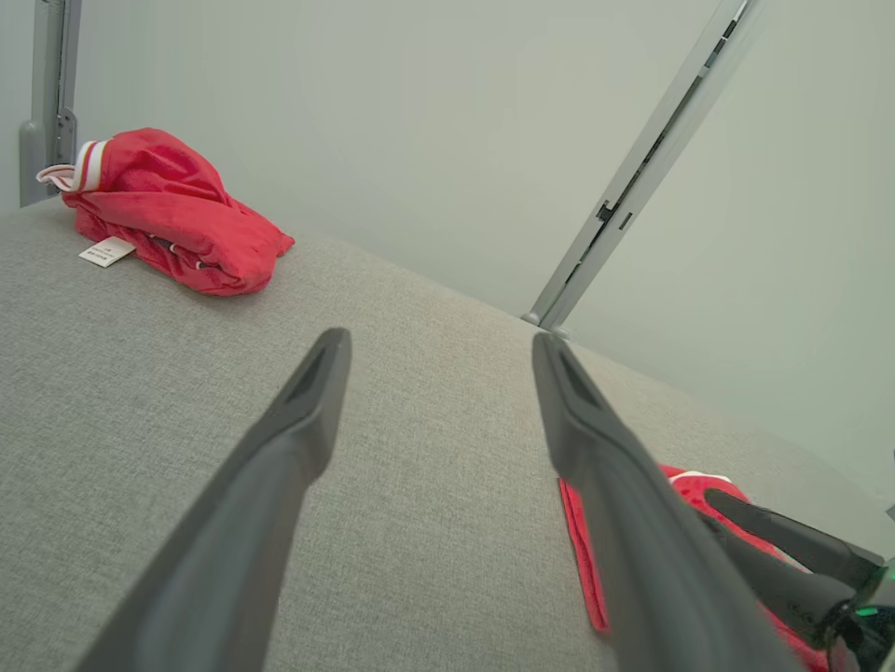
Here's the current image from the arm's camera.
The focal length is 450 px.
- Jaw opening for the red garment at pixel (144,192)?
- My estimate is 0.094 m.
